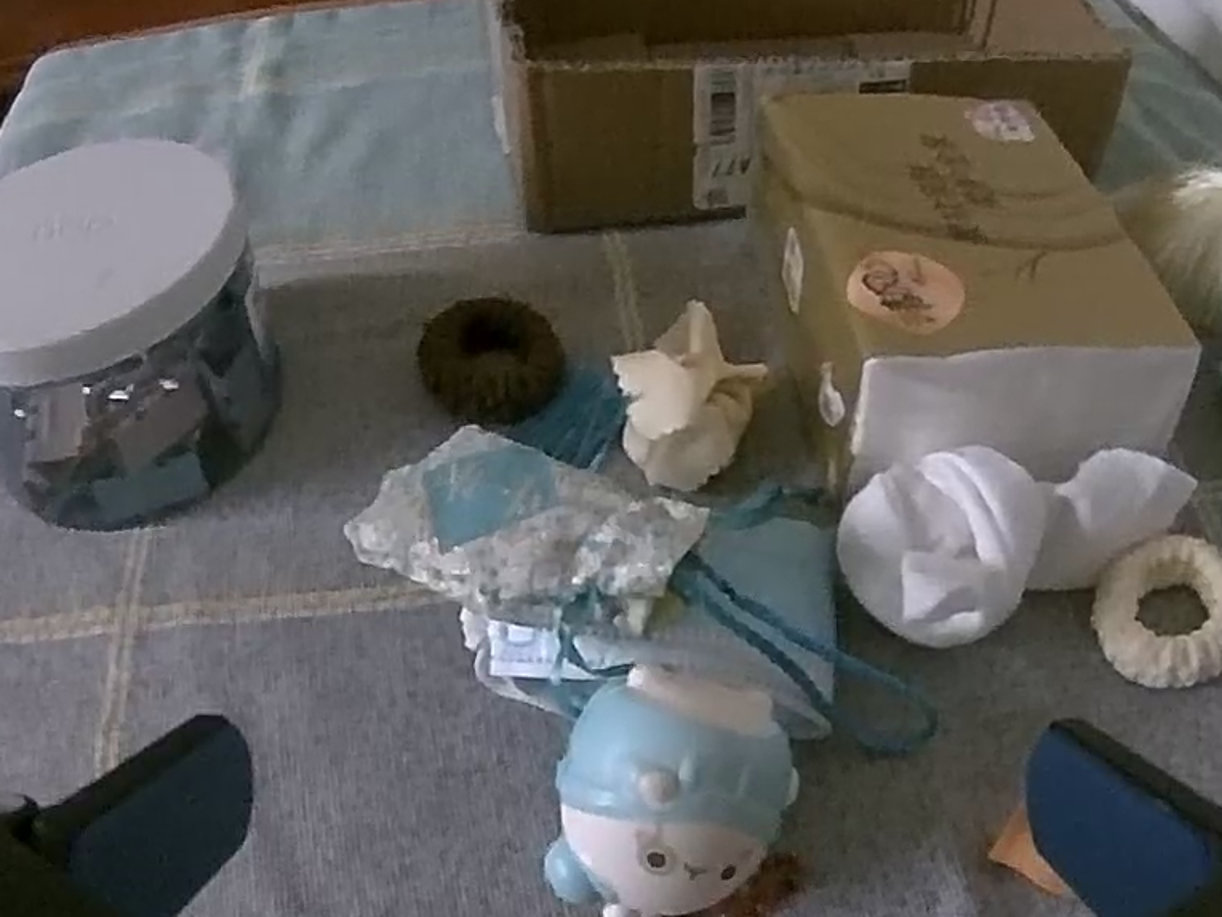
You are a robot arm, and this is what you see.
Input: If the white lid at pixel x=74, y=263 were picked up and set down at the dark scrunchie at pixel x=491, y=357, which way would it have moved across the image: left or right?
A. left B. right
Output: B.
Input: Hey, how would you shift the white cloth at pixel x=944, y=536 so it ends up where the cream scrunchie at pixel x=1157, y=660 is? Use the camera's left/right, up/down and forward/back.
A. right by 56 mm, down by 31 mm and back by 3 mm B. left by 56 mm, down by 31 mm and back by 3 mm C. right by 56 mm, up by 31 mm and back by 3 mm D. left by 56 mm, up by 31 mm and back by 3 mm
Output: A.
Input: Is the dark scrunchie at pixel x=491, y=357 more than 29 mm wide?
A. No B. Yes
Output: B.
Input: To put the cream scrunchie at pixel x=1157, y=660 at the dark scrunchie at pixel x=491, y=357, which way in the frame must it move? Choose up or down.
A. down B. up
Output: B.
